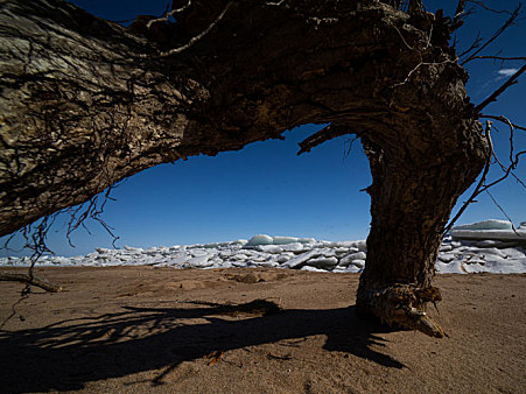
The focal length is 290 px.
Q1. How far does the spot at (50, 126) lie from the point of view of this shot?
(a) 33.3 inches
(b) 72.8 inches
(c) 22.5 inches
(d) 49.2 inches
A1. a

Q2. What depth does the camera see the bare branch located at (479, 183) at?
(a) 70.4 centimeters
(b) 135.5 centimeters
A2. b

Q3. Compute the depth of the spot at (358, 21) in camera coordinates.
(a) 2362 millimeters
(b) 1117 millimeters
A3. b

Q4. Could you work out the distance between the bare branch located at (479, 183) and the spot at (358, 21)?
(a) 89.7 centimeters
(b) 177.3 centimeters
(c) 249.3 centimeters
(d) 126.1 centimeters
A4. a

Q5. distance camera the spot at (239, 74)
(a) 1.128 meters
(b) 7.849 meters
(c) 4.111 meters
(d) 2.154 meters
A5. a

